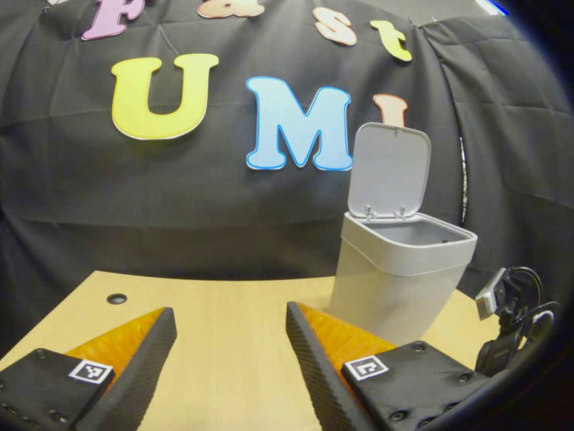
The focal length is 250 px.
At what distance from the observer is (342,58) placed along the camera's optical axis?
70.8cm

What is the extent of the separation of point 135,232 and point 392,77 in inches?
45.91

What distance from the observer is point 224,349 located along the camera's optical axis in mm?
439

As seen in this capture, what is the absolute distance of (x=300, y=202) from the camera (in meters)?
0.763

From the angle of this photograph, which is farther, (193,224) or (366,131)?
(193,224)

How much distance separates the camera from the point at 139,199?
64.2 centimetres

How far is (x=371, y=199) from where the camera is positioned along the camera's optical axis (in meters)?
0.498

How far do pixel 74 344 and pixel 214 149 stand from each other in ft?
2.305

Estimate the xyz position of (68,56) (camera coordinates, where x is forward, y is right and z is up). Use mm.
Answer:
(429, -753, 699)

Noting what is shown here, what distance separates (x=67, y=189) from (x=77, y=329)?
0.542 m

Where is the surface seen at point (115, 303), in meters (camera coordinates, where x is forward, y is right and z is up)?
(0.500, -0.445, -0.288)

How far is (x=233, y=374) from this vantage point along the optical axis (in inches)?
14.47

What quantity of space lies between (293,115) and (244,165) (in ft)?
0.783

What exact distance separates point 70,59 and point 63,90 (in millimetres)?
163

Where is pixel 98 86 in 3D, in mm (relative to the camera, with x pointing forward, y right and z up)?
(510, -582, 492)

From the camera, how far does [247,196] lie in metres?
0.719

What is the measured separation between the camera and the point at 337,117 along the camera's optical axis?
2.432 ft

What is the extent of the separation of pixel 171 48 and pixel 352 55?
0.652 meters

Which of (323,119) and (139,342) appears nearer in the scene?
(139,342)

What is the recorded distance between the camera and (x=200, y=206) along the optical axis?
693 millimetres

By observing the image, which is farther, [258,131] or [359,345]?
[258,131]
